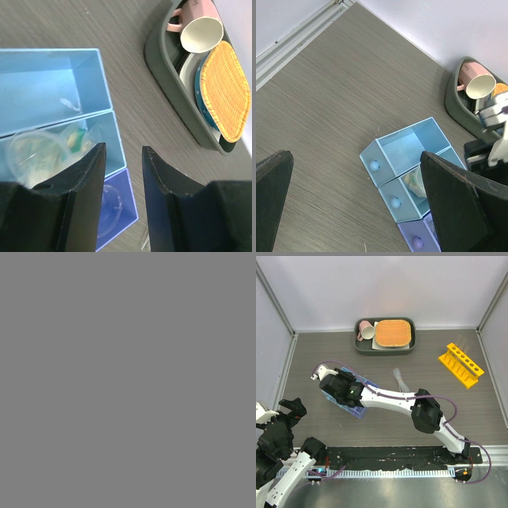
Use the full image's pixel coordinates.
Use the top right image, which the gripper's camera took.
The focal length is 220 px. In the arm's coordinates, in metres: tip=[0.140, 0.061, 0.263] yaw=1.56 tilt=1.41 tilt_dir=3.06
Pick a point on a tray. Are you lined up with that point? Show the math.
Tray: at (406, 143)
Spot straight below the gripper: (291, 215)
Offset right in the picture ≈ 0.228 m
Offset up in the picture ≈ 0.167 m
Picture right, in the arm's axes = (cos(yaw), sin(yaw)) = (cos(1.56), sin(1.56)) = (0.011, 1.000)
Picture up, in the arm's axes = (-sin(yaw), cos(yaw)) = (-1.000, 0.011)
Move = offset right × picture right + offset up × picture up = 0.228 × (0.011, 1.000) + 0.167 × (-1.000, 0.011) = (-0.164, 0.230) m
Goal = tip + move = (0.140, 0.061) + (-0.164, 0.230) = (-0.024, 0.291) m
Distance to move = √((-0.164)² + 0.230²) = 0.282 m
Lined up (within 0.02 m)? 0.282 ≥ 0.02, so no
